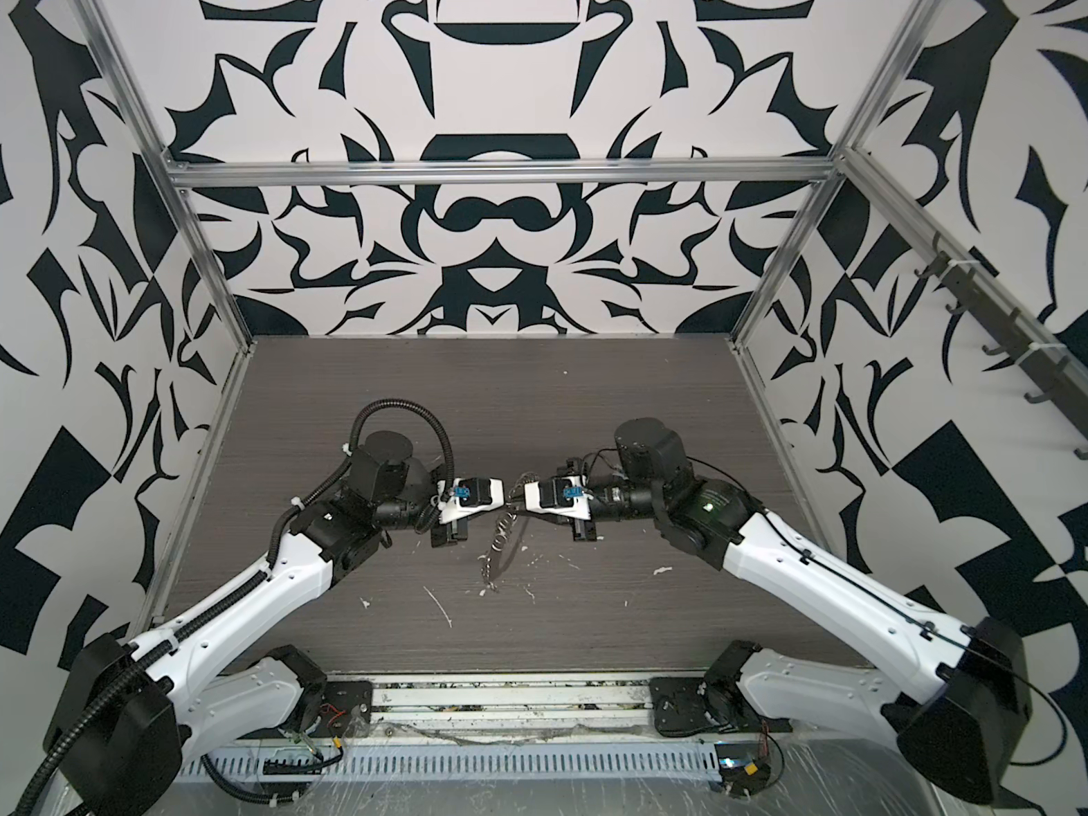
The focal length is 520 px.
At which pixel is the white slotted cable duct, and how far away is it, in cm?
(459, 762), 71.7 cm
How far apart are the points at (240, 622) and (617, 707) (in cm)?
57.7
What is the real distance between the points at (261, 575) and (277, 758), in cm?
42.4
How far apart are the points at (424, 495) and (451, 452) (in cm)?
10.2
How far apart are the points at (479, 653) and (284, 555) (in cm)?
41.5
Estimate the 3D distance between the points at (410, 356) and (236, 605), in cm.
80.1
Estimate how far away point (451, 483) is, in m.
0.597
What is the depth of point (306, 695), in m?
0.650
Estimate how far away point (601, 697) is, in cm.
76.6
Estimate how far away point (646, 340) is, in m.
1.254
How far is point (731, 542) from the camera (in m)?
0.519
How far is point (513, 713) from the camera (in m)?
0.757
